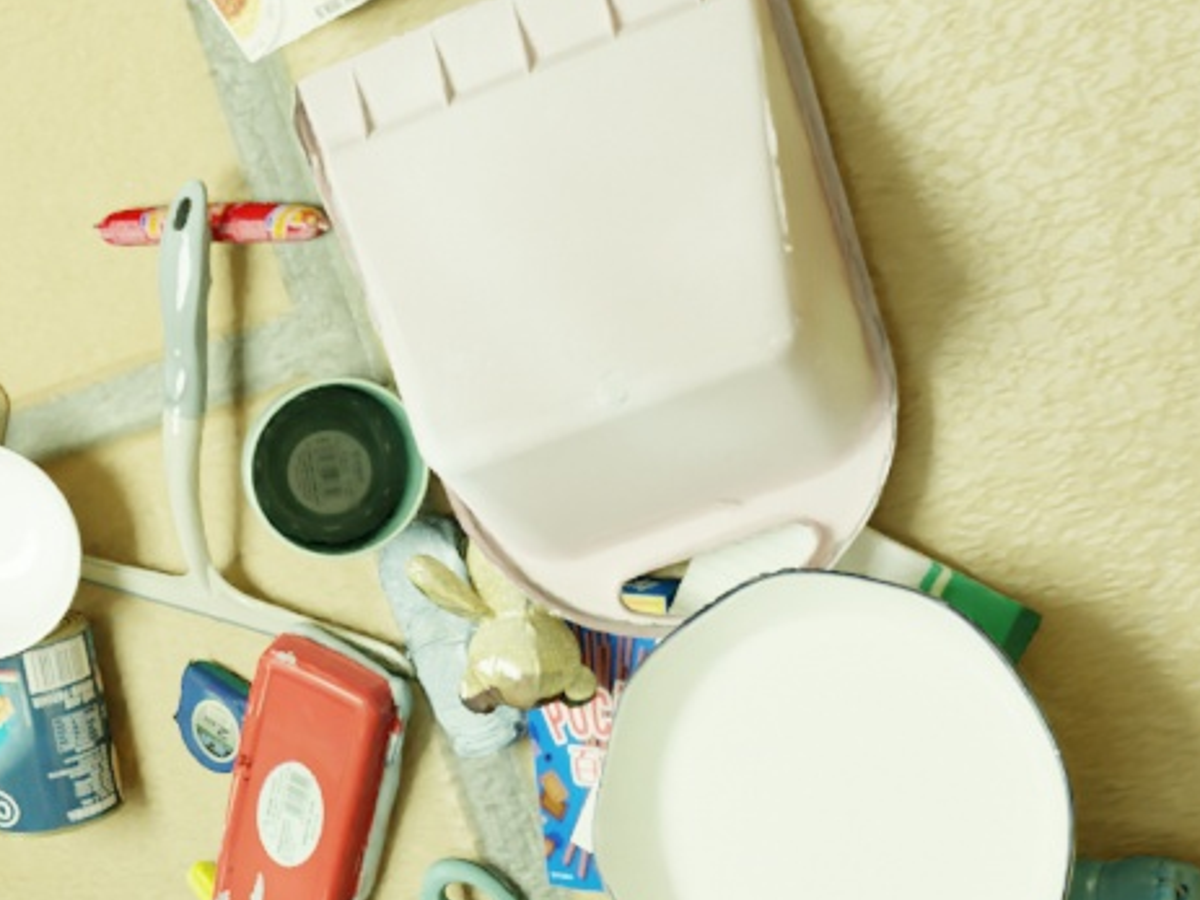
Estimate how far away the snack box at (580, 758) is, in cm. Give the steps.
Edges: (609, 632), (552, 885)
True size ≈ 12.4 cm
Size in pixels = sqrt((609 - 552)^2 + (885 - 632)^2) = 259 px
Focal length ≈ 2380 px
Depth = focal length * true size / size in pixels = 2380 * 12.4 / 259 = 113.9 cm
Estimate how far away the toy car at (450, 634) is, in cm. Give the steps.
Edges: (408, 523), (487, 755)
True size ≈ 12.0 cm
Size in pixels = sqrt((487 - 408)^2 + (755 - 523)^2) = 245 px
Depth = focal length * true size / size in pixels = 2380 * 12.0 / 245 = 116.6 cm
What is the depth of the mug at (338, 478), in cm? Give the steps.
Edges: (245, 474), (431, 474)
True size ≈ 8.8 cm
Size in pixels = 431 - 245 = 186 px
Depth = focal length * true size / size in pixels = 2380 * 8.8 / 186 = 112.6 cm
